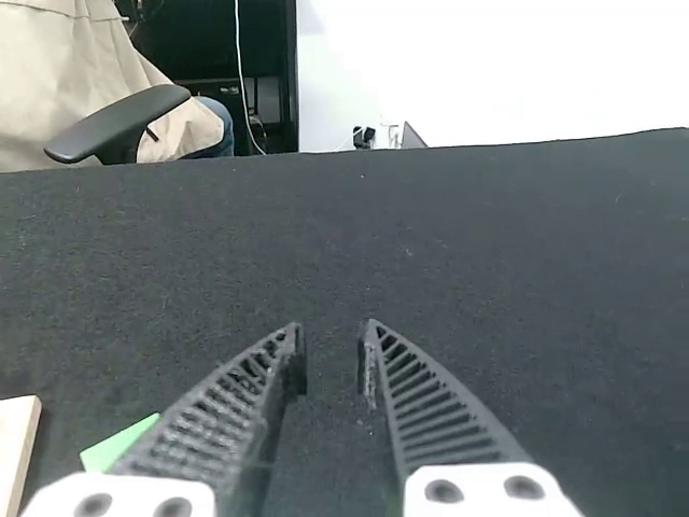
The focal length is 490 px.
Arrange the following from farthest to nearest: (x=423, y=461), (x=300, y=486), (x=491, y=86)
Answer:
(x=491, y=86)
(x=300, y=486)
(x=423, y=461)

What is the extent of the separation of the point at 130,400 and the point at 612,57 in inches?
33.30

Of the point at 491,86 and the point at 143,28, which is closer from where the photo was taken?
the point at 491,86

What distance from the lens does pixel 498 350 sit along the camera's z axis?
0.265 meters

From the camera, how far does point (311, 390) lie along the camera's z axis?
0.244 m

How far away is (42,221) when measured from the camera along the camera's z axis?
351 mm

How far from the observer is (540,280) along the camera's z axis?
309mm

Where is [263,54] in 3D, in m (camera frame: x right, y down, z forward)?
(-0.190, -0.496, 1.232)

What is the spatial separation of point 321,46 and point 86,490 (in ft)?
4.057

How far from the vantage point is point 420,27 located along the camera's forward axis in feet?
3.361

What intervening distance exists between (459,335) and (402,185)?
0.515 ft

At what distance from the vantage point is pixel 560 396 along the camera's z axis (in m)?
0.243

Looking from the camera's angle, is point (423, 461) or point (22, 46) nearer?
point (423, 461)

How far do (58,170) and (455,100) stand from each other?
82.2 cm

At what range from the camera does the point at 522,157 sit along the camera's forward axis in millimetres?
431

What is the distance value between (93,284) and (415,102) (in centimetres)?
95.2

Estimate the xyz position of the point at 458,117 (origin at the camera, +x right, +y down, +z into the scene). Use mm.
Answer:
(251, -282, 1032)

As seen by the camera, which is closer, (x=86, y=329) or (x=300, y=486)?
(x=300, y=486)

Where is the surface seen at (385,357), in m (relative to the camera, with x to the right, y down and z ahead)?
(0.011, 0.025, 0.114)

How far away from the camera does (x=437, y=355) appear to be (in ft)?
0.857

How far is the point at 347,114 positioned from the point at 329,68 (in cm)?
12.0

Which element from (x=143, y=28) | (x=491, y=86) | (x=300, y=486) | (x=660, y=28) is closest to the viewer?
(x=300, y=486)

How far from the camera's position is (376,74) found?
3.820ft
